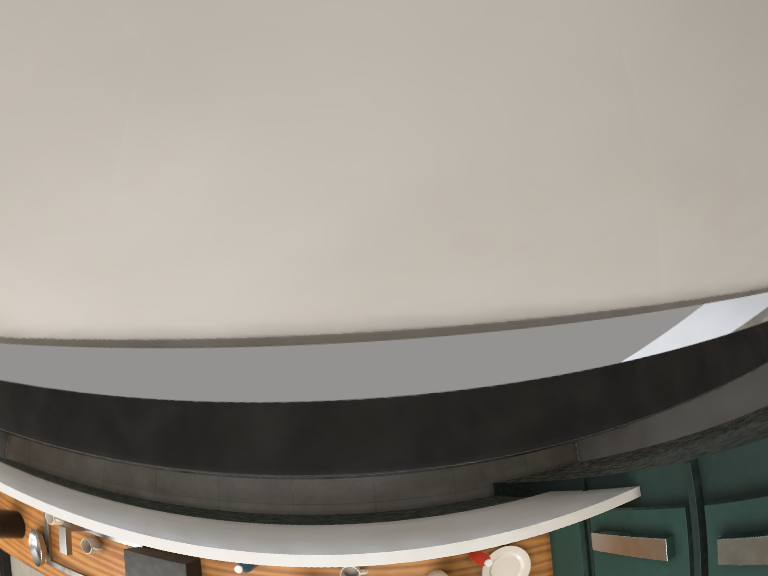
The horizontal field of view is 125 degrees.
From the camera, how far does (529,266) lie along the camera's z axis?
203 millimetres

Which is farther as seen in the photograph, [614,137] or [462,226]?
[462,226]

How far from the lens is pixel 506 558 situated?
1304mm

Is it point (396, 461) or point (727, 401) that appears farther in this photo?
point (727, 401)

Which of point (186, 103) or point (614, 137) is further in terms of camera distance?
point (614, 137)

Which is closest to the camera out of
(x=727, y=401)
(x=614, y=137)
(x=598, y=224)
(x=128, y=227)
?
(x=614, y=137)

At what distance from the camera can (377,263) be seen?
0.19 metres

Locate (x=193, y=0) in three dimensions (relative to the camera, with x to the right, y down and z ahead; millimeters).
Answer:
(-54, -81, 65)

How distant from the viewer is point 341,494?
7.388 ft

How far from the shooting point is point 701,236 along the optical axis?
0.610ft

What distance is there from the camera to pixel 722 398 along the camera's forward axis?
110.0cm

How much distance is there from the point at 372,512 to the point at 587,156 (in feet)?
8.75

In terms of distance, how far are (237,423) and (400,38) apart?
0.23 metres

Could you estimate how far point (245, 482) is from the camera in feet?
7.35

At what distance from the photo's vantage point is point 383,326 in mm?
258

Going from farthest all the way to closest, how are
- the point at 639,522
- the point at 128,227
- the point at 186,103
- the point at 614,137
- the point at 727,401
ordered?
1. the point at 727,401
2. the point at 639,522
3. the point at 128,227
4. the point at 614,137
5. the point at 186,103

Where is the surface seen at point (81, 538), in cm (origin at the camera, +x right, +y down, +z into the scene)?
(-177.7, 147.1, 112.6)

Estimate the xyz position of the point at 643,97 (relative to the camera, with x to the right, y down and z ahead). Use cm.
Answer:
(10.4, -7.6, 9.9)

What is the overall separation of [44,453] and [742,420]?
5.11 metres

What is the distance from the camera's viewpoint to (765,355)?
0.770ft

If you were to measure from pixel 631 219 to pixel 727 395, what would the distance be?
1.86 metres

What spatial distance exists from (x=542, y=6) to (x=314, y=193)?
4.36 inches

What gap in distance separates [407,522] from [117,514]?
1.29 meters
